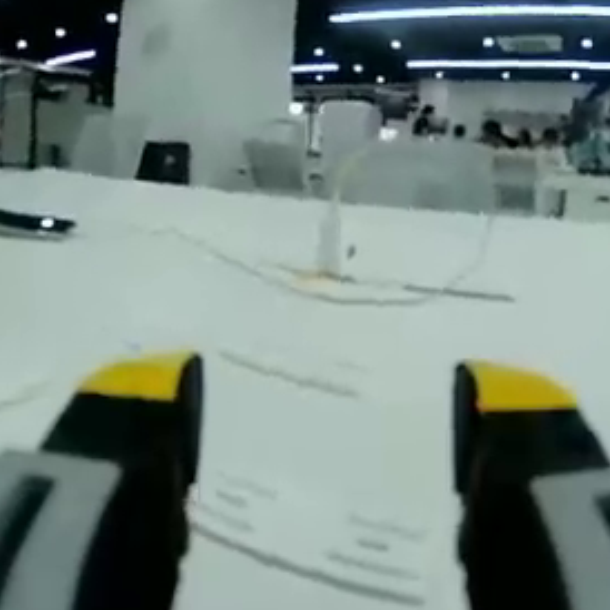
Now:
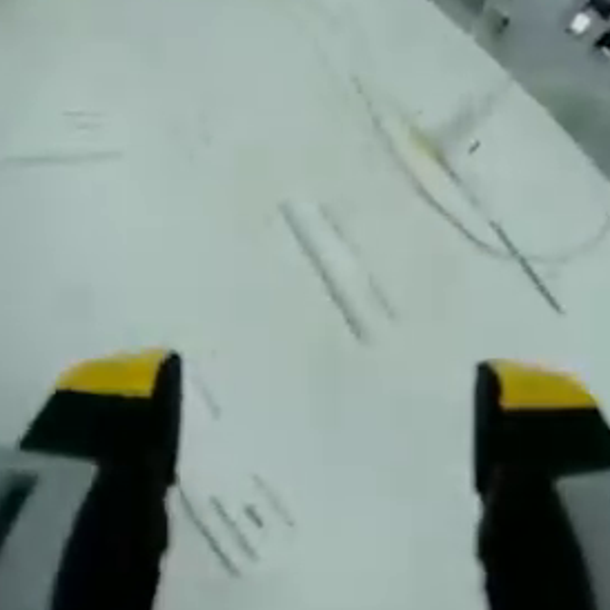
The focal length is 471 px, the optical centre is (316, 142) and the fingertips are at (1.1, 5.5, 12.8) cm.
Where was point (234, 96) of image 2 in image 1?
[136, 313]
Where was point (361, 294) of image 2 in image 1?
[329, 372]
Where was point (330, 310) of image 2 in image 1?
[307, 392]
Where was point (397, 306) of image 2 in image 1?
[364, 364]
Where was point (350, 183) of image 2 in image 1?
[266, 319]
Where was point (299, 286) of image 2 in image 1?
[272, 391]
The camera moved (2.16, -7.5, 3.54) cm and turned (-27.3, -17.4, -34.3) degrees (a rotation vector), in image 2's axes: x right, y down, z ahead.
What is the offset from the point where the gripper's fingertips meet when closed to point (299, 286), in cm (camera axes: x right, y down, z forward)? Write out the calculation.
In image 1: (272, 391)
Lens distortion: too large to triangulate
Depth by eye: about 25.7 cm
Right of the camera: about -1.0 cm
Down from the camera: about 8.1 cm
From the fingertips = (right, down, depth) - fingertips = (-1.0, 8.1, 25.7) - (1.1, 5.5, 12.8) = (-2.1, 2.6, 12.9) cm
Between the fingers? no
